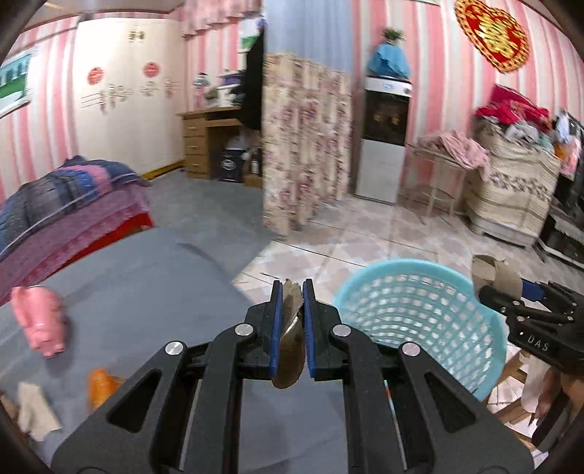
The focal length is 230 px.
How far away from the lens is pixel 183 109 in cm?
243.2

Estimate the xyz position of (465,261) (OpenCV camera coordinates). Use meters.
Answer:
(1.064, 0.183, 1.078)

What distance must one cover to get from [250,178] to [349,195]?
0.88 meters

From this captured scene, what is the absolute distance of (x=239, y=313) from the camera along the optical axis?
24.5cm

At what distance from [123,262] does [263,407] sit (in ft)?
1.00

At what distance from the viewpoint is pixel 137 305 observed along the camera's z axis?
232mm

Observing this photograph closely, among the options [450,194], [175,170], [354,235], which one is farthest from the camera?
[175,170]

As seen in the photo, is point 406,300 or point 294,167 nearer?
point 406,300

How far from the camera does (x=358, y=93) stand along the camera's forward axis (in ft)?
5.40

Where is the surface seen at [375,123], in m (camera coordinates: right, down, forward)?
(0.642, -0.838, 1.502)

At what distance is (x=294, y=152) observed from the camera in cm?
104.0

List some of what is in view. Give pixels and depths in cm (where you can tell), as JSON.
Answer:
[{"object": "white paper scrap", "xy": [35, 408]}, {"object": "tube", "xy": [491, 274]}, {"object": "orange scrap", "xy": [100, 387]}, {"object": "basket", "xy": [420, 303], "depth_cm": 33.1}, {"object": "flat brown cardboard scrap", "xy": [292, 328], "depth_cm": 9.6}]

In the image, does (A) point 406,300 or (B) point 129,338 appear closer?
(B) point 129,338

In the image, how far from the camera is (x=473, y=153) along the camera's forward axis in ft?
3.40

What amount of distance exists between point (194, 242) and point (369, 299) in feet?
3.71

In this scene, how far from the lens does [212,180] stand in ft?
7.12

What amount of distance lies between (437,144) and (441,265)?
1319 mm

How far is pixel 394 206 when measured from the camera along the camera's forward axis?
1.72 meters
